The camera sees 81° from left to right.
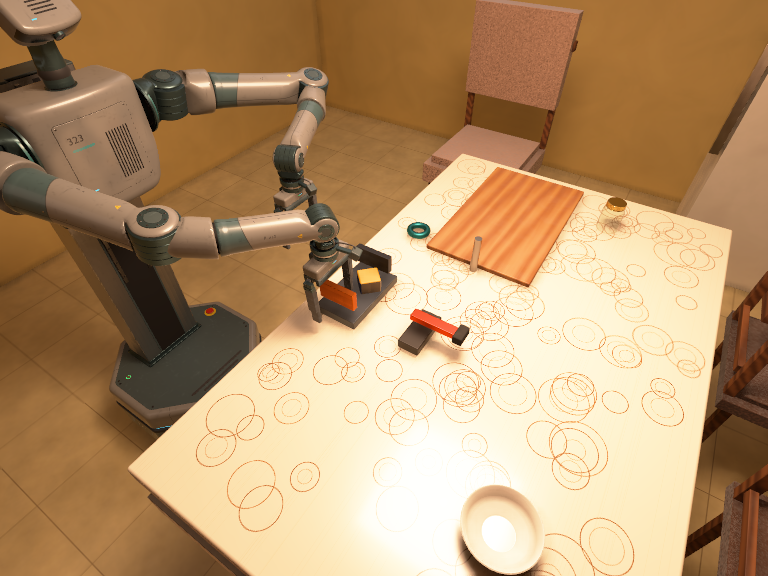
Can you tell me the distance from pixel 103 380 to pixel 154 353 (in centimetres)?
47.8

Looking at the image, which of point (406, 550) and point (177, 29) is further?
point (177, 29)

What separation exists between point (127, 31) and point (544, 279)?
8.665 feet

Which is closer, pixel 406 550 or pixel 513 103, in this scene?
pixel 406 550

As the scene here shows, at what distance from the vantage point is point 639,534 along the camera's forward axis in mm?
834

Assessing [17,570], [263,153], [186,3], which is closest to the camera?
[17,570]

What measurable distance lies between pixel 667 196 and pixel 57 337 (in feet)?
12.123

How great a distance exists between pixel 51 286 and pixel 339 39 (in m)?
2.773

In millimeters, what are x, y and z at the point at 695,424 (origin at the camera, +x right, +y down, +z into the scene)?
(691, 303, 993)

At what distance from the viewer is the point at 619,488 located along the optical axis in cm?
89.4

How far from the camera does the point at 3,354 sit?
211.5 centimetres

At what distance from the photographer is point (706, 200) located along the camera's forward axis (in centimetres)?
223.1

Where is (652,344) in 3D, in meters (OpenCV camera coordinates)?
(0.692, 0.146, 1.153)

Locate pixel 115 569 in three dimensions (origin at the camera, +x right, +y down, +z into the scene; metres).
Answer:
(-0.888, 0.931, 1.480)

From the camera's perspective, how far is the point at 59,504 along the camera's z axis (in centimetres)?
162.8

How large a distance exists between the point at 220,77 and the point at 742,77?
8.985 feet

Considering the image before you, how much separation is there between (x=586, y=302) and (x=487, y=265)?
0.964 feet

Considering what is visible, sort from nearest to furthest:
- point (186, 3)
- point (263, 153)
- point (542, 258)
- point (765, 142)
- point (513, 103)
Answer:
point (542, 258) → point (765, 142) → point (186, 3) → point (513, 103) → point (263, 153)

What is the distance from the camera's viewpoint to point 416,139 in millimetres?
3659

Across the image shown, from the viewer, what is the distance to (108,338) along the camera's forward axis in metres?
2.182

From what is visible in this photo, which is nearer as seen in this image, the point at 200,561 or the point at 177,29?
the point at 200,561

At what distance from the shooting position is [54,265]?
2.568 m

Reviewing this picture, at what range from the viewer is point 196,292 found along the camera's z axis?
2.406 m
